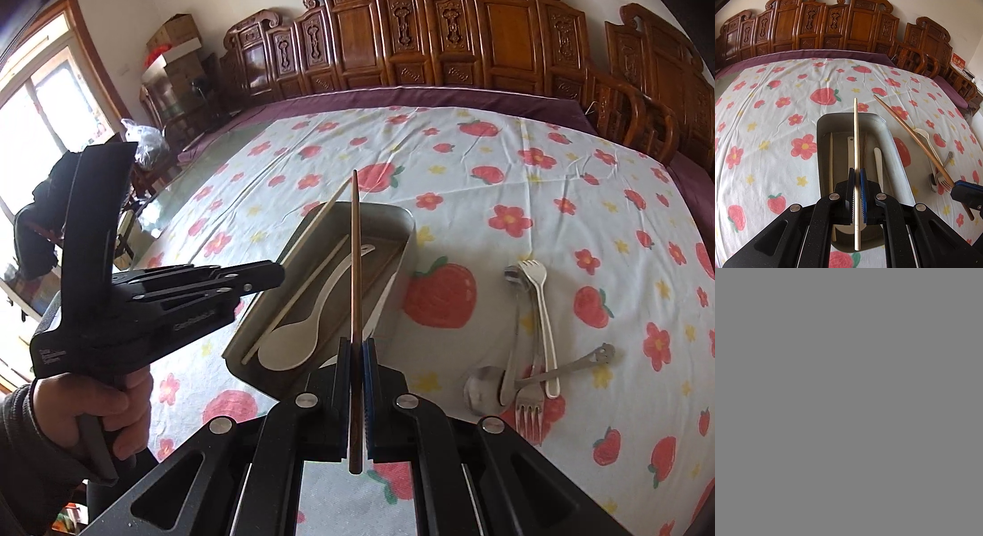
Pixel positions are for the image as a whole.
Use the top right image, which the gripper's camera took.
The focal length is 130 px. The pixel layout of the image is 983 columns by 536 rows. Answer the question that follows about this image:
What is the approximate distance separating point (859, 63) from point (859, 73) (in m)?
0.122

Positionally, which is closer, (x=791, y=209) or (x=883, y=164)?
(x=791, y=209)

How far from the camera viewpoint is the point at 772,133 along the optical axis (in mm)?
235

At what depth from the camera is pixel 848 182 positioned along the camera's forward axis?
0.312 feet

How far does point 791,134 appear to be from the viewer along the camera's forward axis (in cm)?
24.1

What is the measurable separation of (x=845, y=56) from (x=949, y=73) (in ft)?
4.134

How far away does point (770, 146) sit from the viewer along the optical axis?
0.216 metres

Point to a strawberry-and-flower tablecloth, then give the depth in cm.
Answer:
(761, 124), 24.5 cm

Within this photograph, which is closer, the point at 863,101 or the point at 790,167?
the point at 790,167

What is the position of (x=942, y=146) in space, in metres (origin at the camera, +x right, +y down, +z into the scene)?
(0.259, 0.032, 0.283)

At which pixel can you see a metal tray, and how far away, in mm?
[893,149], 194 mm

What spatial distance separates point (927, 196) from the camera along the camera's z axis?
19.4 centimetres

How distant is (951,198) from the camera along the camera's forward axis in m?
0.191

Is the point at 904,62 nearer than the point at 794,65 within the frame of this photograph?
No

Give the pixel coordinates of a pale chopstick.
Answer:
(856, 134)

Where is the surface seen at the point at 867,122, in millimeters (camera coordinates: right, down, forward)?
(35, -22, 240)

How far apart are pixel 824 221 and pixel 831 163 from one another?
0.159 meters

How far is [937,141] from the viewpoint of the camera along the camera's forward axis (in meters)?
0.291

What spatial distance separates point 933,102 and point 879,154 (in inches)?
15.15

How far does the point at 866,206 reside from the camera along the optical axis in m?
0.071
